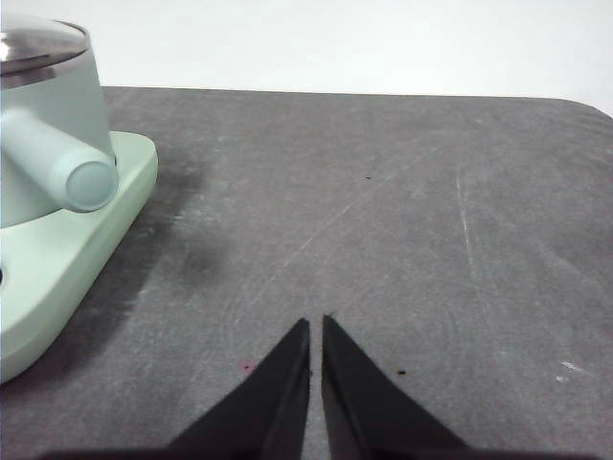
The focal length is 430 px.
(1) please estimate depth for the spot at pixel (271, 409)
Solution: Roughly 8 centimeters from the viewpoint.
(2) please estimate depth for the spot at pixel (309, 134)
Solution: Roughly 55 centimeters from the viewpoint.
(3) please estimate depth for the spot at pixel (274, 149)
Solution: Roughly 50 centimeters from the viewpoint.
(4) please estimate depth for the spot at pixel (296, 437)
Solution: Roughly 10 centimeters from the viewpoint.
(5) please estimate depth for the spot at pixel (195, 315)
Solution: Roughly 28 centimeters from the viewpoint.
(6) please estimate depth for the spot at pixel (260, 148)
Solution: Roughly 51 centimeters from the viewpoint.
